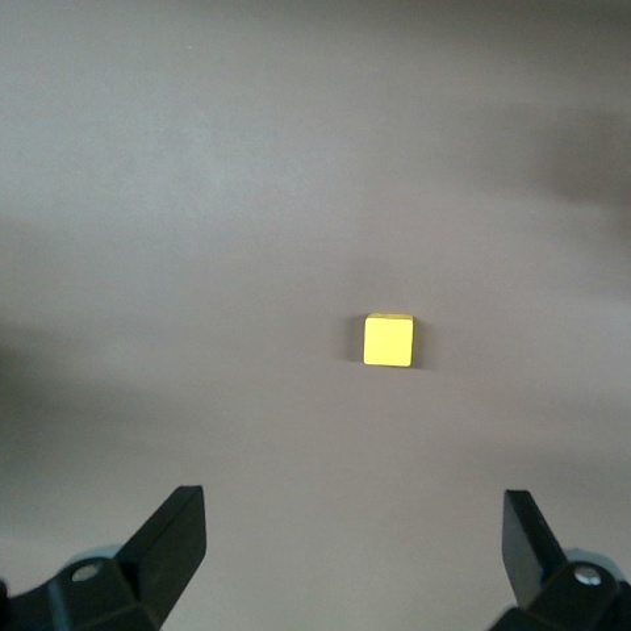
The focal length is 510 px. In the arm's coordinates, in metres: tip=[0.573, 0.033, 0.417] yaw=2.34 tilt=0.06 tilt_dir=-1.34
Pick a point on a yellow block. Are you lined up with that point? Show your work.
Yellow block: pixel (387, 341)
Spot straight below the gripper: (397, 344)
Gap right in the picture ≈ -0.011 m
Gap up in the picture ≈ 0.003 m
Picture right, in the arm's axes = (cos(yaw), sin(yaw)) = (cos(2.34), sin(2.34)) = (-0.696, 0.718)
Picture up, in the arm's axes = (-sin(yaw), cos(yaw)) = (-0.718, -0.696)
Move = gap right × picture right + gap up × picture up = -0.011 × (-0.696, 0.718) + 0.003 × (-0.718, -0.696) = (0.006, -0.010) m
Target = tip + move = (0.573, 0.033) + (0.006, -0.010) = (0.579, 0.023) m
Length of the move = √(0.006² + (-0.010)²) = 0.012 m
Lined up (within 0.02 m)? 0.012 < 0.02, so yes
